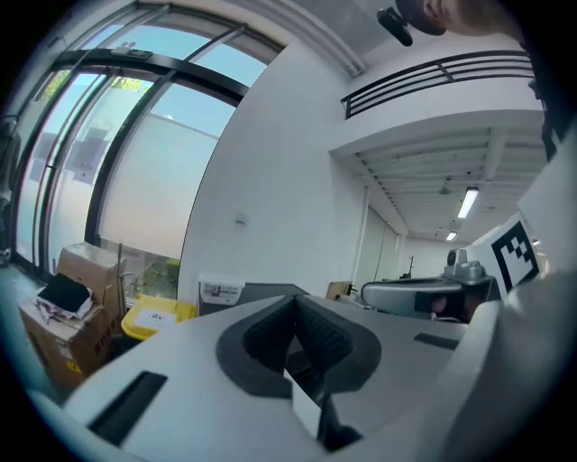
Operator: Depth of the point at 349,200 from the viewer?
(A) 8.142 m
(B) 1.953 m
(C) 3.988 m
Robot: B
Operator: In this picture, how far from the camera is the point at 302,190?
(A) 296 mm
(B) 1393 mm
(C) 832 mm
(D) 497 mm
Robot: B
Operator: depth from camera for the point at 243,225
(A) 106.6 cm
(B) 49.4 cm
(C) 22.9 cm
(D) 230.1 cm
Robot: A
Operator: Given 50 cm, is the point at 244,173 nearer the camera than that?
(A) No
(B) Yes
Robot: A
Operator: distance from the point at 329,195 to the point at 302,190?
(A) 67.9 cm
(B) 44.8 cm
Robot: B
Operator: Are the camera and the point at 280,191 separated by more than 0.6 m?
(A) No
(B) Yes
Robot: B
